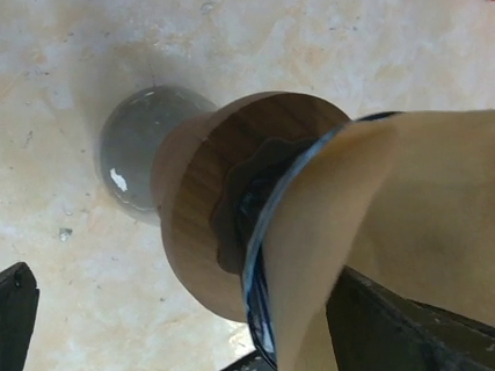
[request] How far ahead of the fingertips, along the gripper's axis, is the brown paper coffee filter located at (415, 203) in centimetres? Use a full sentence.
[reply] Along the tool axis, the brown paper coffee filter sits beyond the tool tip by 2.8 cm.
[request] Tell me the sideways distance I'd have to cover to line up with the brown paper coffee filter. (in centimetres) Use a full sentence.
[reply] The off-center distance of the brown paper coffee filter from the gripper centerline is 7.9 cm right.
